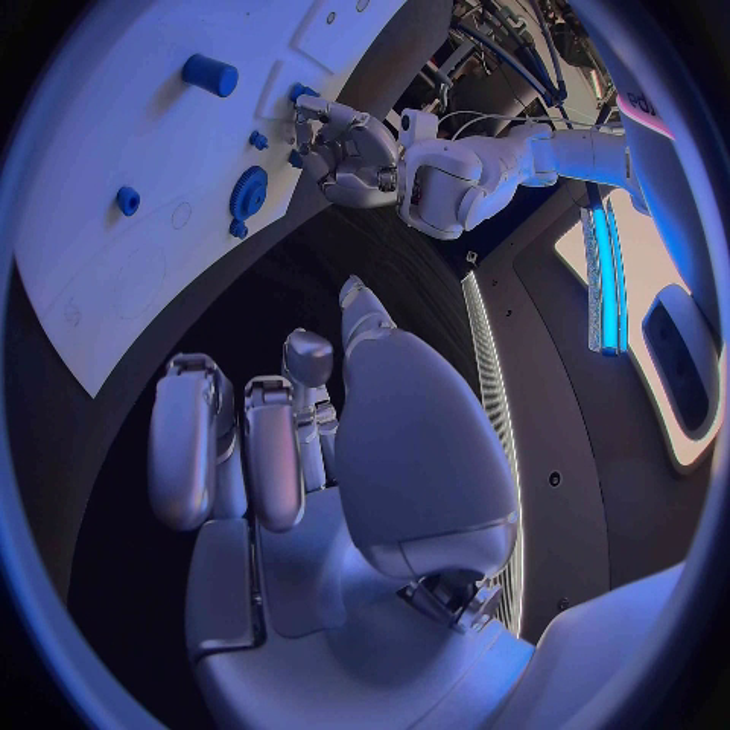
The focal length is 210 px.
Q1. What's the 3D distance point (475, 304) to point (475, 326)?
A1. 30 cm.

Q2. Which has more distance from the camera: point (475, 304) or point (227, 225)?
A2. Point (475, 304).

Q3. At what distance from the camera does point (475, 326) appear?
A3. 213 cm.

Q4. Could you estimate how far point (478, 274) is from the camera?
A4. 249 cm.

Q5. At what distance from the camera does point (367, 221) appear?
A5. 164 cm.

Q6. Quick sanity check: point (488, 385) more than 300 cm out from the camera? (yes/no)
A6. No.

